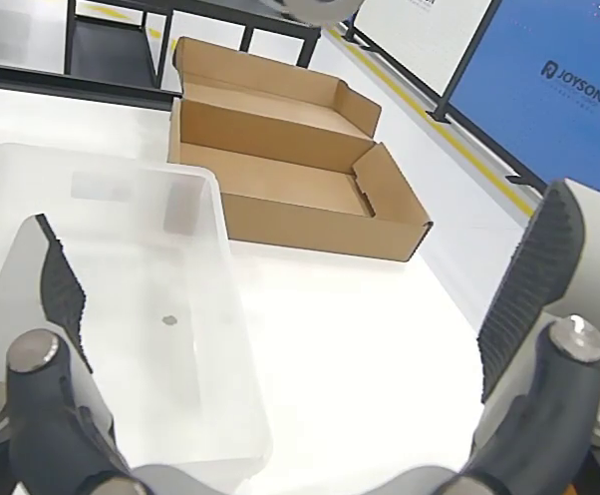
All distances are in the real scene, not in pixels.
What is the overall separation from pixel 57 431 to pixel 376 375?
1.337 ft

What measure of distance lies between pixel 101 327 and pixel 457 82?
2.865 m

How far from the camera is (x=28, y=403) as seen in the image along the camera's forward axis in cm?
7.4

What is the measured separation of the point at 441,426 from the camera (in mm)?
434

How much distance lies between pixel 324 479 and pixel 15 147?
0.372 meters

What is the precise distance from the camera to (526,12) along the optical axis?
7.690 feet

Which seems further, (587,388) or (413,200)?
(413,200)

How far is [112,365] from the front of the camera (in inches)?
15.16

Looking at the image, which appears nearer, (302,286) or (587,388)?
(587,388)

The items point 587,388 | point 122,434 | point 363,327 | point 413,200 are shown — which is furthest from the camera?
point 413,200

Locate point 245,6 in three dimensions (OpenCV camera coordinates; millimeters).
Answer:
(-123, -498, 947)

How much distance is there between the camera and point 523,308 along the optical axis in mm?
90

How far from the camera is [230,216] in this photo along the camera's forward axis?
537 mm

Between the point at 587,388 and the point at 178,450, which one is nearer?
the point at 587,388

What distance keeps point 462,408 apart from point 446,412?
0.066 ft

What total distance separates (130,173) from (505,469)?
44.4 cm

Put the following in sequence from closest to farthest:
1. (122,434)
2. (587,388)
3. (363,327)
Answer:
(587,388) < (122,434) < (363,327)

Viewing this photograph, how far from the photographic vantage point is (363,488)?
1.222 feet

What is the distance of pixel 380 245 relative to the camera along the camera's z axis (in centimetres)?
60.5

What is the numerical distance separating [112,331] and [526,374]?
381 mm

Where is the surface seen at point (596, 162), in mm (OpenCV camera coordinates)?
(1360, -363, 2100)

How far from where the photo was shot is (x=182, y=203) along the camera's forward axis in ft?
1.602

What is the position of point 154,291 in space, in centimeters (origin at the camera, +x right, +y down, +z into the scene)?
(-13.2, 4.2, 44.8)
